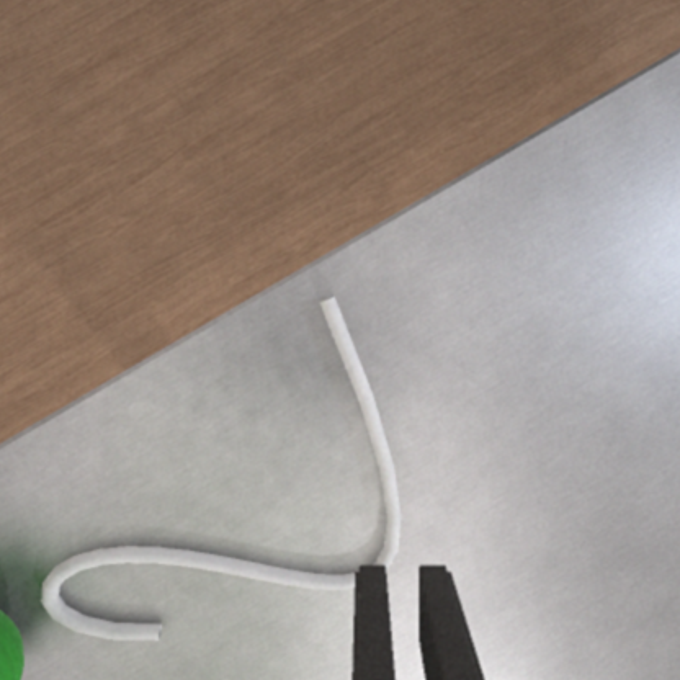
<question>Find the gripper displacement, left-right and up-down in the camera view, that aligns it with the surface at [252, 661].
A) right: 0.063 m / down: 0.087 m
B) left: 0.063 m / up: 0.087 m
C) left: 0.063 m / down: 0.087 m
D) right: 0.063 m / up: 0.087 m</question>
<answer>C)</answer>
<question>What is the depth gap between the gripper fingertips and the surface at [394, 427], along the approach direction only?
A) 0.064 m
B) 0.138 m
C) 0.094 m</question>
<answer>C)</answer>
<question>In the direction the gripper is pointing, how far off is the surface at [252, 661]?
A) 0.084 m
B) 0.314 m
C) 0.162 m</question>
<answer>A)</answer>
